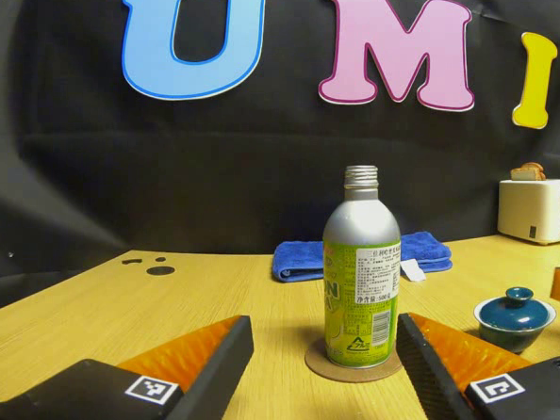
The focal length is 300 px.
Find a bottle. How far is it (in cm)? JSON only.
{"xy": [363, 269], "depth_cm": 22.1}
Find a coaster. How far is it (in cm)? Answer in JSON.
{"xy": [356, 374], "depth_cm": 21.7}
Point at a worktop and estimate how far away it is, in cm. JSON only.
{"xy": [98, 306], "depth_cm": 29.6}
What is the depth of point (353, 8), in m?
0.533
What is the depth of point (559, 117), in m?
0.620
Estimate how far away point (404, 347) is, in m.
0.118
